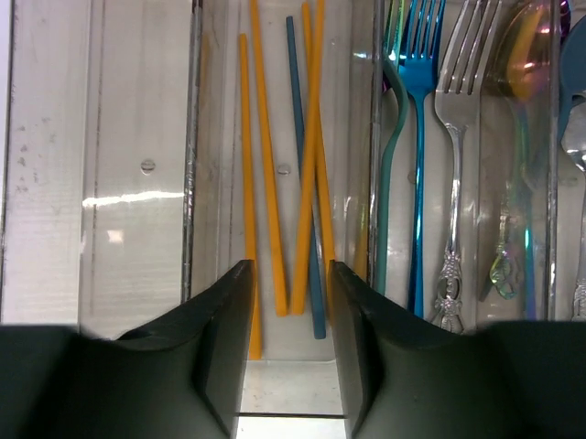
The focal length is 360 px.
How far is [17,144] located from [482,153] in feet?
0.897

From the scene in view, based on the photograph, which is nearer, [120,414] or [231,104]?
[120,414]

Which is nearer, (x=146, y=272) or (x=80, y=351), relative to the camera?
(x=80, y=351)

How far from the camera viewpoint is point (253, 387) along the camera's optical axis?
21.0cm

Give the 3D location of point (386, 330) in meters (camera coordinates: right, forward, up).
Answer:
(0.020, 0.074, -0.023)

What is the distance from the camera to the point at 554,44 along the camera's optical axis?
197mm

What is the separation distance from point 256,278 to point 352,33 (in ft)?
0.512

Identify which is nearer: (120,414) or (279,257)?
(120,414)

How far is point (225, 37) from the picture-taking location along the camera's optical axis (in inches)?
8.34

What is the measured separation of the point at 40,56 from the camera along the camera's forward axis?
0.209m

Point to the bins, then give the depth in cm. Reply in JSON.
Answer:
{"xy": [137, 184], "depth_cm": 20.9}

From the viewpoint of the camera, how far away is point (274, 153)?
0.212 meters

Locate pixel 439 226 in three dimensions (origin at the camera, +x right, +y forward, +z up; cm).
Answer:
(8.9, 21.4, -0.5)

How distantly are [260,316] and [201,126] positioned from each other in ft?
0.382

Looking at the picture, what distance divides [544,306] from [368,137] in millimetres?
145

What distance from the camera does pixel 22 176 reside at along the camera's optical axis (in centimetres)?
20.7

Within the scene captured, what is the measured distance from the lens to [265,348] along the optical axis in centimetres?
21.0

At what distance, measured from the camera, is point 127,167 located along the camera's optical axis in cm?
20.9
